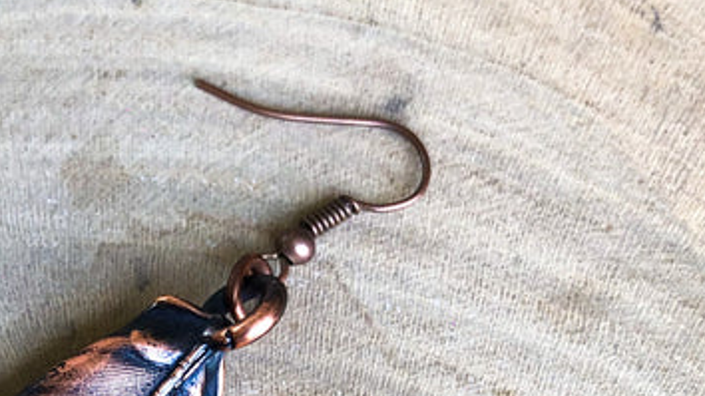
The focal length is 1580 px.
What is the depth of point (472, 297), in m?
0.112
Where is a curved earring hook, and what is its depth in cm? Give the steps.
Position in the image: (339, 122)
Edges: (194, 80), (429, 178)
Size in pixels = sqrt((429 - 194)**2 + (178 - 80)**2) = 255 px
Physical size ~ 1.8 cm
Depth = focal length * physical size / size in pixels = 1580 * 1.8 / 255 = 11.2 cm
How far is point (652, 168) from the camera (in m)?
0.110
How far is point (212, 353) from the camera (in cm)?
11.1
